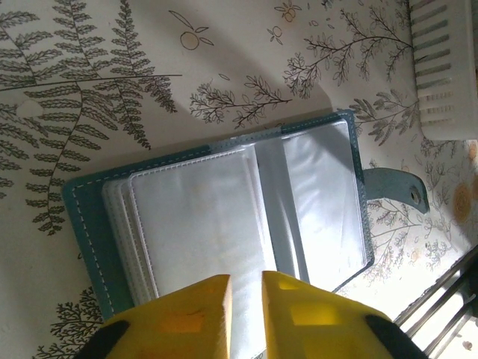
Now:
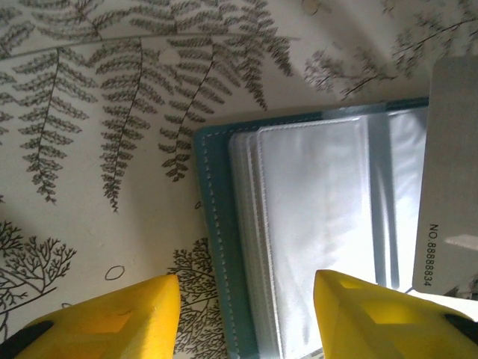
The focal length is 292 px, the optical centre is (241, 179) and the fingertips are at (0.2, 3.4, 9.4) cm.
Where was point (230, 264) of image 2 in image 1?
[119, 309]
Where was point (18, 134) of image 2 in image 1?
out of view
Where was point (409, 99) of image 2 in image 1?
[306, 119]
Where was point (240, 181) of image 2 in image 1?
[118, 228]
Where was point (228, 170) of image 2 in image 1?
[104, 219]
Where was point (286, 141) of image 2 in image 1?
[163, 183]
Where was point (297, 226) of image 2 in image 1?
[187, 263]
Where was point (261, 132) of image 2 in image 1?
[134, 178]
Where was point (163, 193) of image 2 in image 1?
[37, 249]
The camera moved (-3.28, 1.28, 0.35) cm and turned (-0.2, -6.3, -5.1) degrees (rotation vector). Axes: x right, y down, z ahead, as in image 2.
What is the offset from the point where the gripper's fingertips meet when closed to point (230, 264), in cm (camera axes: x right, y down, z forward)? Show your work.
Same point in image 1: (119, 309)
Lens distortion: small
Corrected for the turn = (119, 309) rotated by (0.2, 6.3, 5.1) degrees = (145, 293)
Disparity in x = 145 - 230 = -85 px
Pixels from centre = 145 - 241 = -96 px
Depth = (focal length * move right - pixels from centre * move ahead) / disparity = (292 * (-3.28) - (-96) * 0.35) / (-85) = (-957.76 - (-33.6)) / (-85) = -924.16 / (-85) = 10.9 cm
Right of the camera = (x - centre x) * depth / focal length = (230 - 241) * 10.9 / 292 = -0.4 cm
Down from the camera = (y - centre y) * depth / focal length = (264 - 179) * 10.9 / 292 = 3.2 cm
From the fingertips = (right, down, depth) - fingertips = (-0.4, 3.2, 10.9) - (0.2, 3.4, 9.4) = (-0.6, -0.2, 1.5) cm
Is that point where the fingertips would close? maybe
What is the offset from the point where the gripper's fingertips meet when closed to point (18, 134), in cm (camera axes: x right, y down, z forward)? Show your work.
Same point in image 1: out of view, so can't triangulate
Depth ≈ 8.2 cm
Right of the camera = (x - centre x) * depth / focal length = (18 - 241) * 8.2 / 292 = -6.3 cm
Down from the camera = (y - centre y) * depth / focal length = (134 - 179) * 8.2 / 292 = -1.3 cm
From the fingertips = (right, down, depth) - fingertips = (-6.3, -1.3, 8.2) - (0.2, 3.4, 9.4) = (-6.5, -4.7, -1.2) cm
Is that point where the fingertips would close? no
